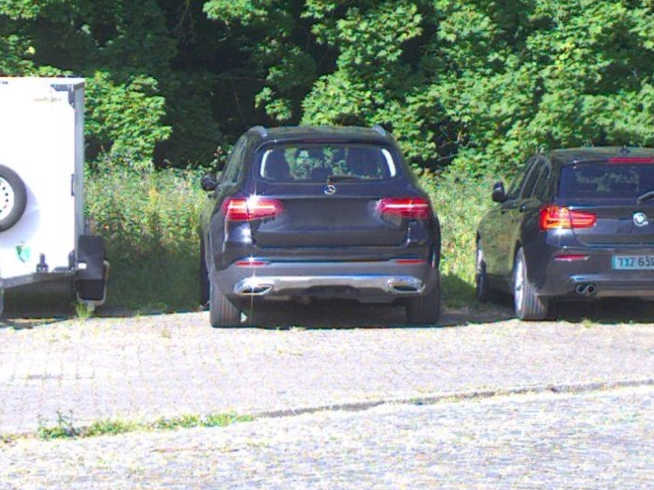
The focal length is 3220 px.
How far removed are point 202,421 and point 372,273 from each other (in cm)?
739

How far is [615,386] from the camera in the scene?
2045 centimetres

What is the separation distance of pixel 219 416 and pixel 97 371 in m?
4.75

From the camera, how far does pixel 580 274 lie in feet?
85.5

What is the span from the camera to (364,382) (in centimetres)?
2120

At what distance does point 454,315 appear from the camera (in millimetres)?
26099

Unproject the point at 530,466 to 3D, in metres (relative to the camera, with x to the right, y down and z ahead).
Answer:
(0.96, 1.03, 15.21)

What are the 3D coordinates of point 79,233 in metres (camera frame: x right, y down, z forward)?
(-2.08, -0.09, 27.05)

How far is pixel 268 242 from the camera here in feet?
84.0

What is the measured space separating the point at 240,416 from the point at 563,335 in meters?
7.11

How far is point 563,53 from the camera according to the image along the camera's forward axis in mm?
39445

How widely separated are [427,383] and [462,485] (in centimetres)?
663

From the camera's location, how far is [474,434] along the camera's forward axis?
17.0 metres

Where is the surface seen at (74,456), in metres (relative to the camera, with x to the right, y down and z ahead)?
(-1.27, 1.05, 16.11)

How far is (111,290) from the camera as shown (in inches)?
1110

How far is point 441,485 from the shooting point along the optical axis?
14.4 m

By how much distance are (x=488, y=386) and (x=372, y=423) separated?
2.56 metres

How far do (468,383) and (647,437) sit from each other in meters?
4.18
